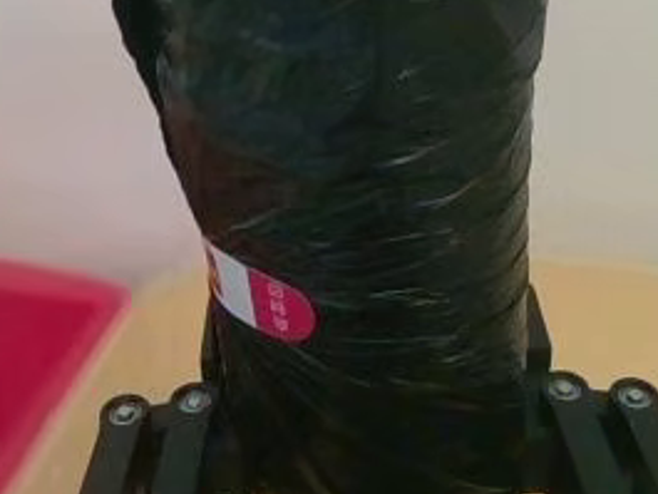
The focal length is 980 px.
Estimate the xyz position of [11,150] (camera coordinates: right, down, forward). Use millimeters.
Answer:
(-134, -41, 410)

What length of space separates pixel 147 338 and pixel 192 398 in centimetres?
15.6

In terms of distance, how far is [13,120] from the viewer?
1.316ft

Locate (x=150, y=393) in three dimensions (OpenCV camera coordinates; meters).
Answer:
(-0.054, 0.044, 0.306)

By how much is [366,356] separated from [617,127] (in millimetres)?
249

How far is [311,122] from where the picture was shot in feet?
0.338

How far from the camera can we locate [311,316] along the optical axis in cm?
12.2

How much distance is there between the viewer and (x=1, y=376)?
1.093ft

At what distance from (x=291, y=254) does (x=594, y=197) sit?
0.270 meters

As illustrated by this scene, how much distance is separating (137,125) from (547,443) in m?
0.275

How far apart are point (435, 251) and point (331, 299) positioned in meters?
0.014

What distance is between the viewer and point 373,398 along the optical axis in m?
0.128

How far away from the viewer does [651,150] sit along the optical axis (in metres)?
0.348

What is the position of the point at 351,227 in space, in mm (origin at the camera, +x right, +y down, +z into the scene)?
(3, -2, 112)

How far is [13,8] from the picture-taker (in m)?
0.371

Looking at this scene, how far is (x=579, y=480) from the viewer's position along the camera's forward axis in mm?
140

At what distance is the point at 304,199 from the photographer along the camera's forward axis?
0.362ft

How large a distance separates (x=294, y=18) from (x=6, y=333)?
0.255 m
